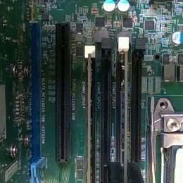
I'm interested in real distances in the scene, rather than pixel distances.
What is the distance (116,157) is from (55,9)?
0.11 m

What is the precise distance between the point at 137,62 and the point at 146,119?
4.0 cm

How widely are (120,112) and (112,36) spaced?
0.168ft

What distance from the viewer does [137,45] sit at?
0.547ft

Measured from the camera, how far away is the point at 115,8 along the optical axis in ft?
0.59

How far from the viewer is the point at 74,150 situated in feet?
0.62

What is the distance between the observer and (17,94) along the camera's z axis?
0.15 meters

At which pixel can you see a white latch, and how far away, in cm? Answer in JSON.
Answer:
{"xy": [124, 43], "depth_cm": 16.7}

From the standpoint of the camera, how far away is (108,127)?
185mm

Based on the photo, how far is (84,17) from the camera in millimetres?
186

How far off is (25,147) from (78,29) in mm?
83

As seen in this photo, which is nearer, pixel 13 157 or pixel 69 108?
pixel 13 157

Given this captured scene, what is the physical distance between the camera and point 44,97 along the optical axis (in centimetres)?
18.8

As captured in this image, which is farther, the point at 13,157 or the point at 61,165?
the point at 61,165

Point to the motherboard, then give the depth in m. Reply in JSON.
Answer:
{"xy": [17, 12], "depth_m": 0.150}

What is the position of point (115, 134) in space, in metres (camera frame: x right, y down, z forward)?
(0.016, 0.028, 0.185)

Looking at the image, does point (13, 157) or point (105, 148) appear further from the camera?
point (105, 148)

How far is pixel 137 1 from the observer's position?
0.18m

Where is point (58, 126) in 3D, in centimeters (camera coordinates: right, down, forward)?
(-2.2, 2.3, 18.6)
